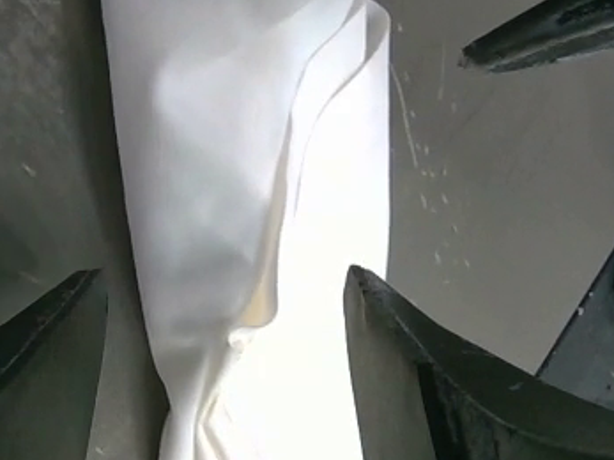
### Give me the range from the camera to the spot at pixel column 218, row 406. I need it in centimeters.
18.2cm or so.

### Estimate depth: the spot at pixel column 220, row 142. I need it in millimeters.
Roughly 146mm from the viewpoint.

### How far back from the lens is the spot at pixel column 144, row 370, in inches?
6.9in or so.

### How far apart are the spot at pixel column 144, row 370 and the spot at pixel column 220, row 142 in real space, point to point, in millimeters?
Looks like 67mm.

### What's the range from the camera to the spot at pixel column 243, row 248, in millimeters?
About 158mm.

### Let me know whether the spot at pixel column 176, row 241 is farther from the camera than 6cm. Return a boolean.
true

